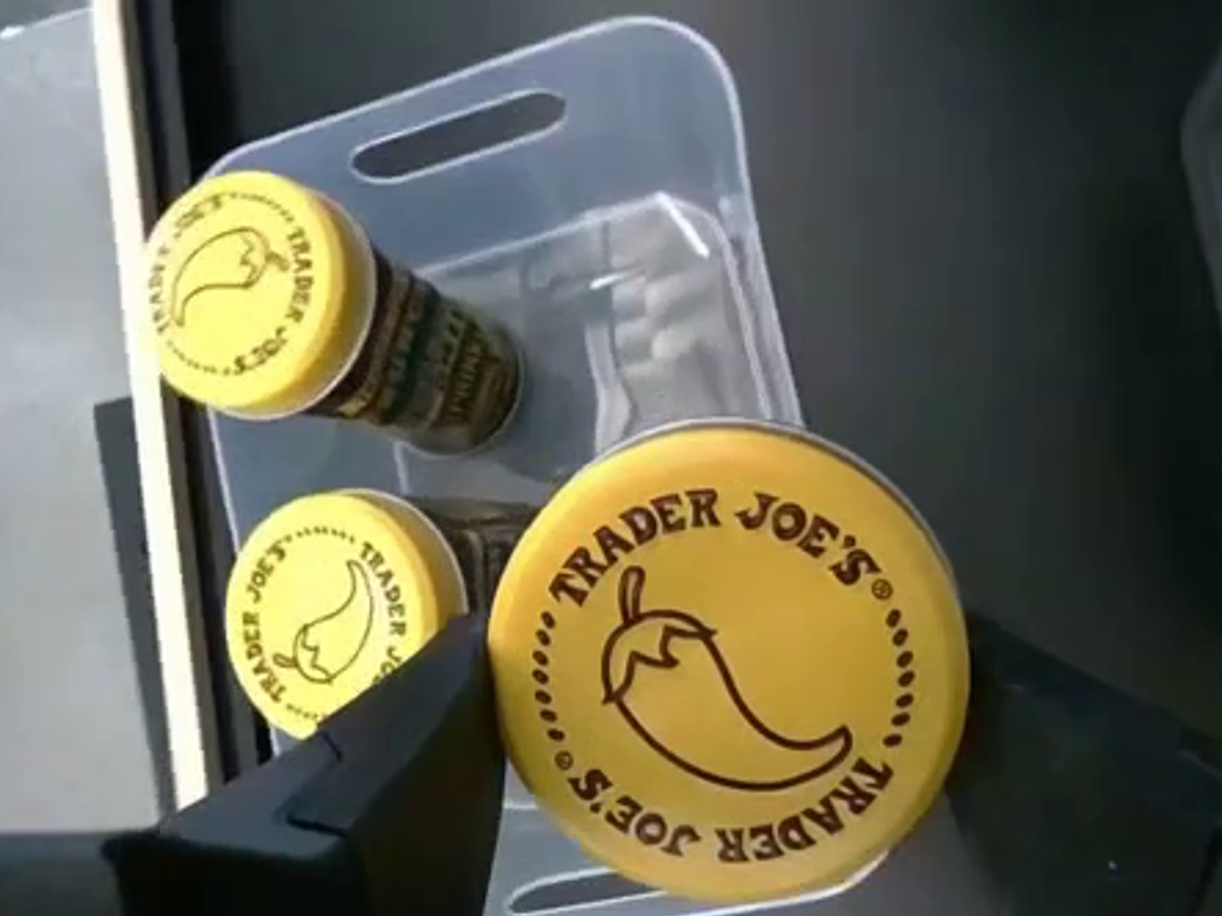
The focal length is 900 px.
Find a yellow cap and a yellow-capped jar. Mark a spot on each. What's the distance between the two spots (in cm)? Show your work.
Yellow cap: pixel (729, 630), depth ≈ 8.2 cm
Yellow-capped jar: pixel (302, 329), depth ≈ 17.5 cm
Gap across the image ≈ 8.7 cm
Depth gap = 17.5 - 8.2 = 9.3 cm
Total distance = √(gap across the image² + depth gap²) = √(8.7² + 9.3²) = 12.7 cm
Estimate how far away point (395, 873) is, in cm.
6.4
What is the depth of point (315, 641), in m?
0.173
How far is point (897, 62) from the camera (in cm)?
27.1
